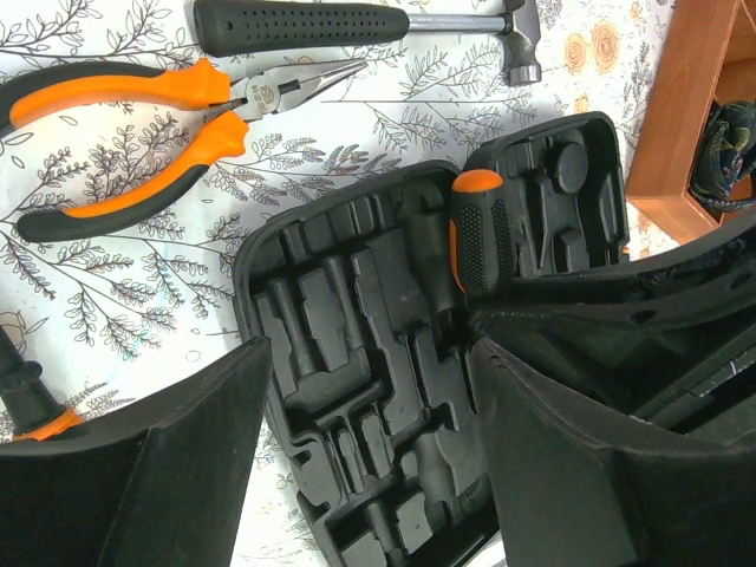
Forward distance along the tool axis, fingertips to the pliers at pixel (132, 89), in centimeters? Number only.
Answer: 8.6
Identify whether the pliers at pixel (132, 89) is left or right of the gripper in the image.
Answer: left
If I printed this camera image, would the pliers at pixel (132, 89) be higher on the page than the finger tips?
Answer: Yes
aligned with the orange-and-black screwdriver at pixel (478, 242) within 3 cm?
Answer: No
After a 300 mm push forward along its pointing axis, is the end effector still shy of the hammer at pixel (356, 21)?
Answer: No
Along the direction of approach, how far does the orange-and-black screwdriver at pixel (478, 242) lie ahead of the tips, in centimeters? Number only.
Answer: 6.6
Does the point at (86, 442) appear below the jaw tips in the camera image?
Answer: Yes
